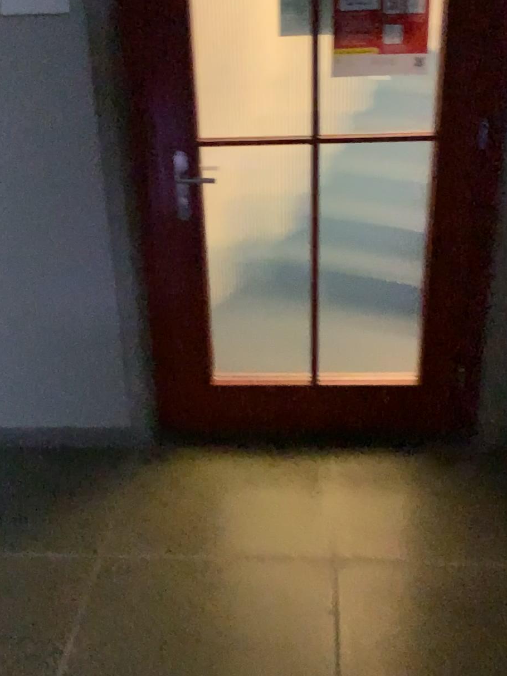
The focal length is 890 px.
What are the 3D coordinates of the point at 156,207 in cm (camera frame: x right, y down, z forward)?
(-33, -44, 299)

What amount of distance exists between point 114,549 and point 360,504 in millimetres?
816

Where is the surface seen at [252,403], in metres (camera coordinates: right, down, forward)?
(0.00, 0.24, 3.29)

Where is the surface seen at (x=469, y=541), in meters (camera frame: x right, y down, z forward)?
(0.66, 0.63, 2.73)

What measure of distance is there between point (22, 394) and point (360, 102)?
159cm

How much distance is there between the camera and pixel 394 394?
129 inches

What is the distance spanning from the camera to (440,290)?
10.0 feet

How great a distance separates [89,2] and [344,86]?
2.66ft

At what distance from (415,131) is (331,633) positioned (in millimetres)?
1553

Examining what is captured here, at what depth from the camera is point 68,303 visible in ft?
10.2

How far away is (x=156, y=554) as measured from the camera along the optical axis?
107 inches

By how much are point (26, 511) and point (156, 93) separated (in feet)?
4.67

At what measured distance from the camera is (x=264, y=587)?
257cm

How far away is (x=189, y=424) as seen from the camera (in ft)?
10.9

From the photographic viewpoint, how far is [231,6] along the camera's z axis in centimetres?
387

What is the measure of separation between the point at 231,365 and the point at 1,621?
1565 mm

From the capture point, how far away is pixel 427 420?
328cm

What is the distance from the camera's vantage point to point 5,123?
283 centimetres
